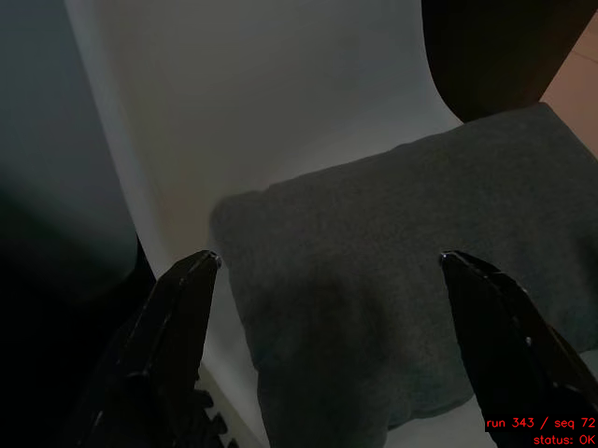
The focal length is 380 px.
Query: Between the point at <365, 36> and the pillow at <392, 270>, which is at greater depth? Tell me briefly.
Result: The point at <365, 36>, I'd say.
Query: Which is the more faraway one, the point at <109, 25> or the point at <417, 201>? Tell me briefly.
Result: Probably the point at <417, 201>.
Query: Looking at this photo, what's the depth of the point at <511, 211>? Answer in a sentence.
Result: I'd say 314 millimetres.
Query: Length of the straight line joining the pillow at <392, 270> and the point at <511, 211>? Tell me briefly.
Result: Roughly 116 millimetres.
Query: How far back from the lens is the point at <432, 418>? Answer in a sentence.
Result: The point at <432, 418> sits about 309 millimetres away.
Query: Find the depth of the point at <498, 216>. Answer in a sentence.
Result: The camera is 313 millimetres from the point at <498, 216>.
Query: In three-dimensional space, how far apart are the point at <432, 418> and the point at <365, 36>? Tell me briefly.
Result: About 362 millimetres, straight-line.
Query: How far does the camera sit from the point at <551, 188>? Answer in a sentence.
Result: The point at <551, 188> sits about 324 millimetres away.
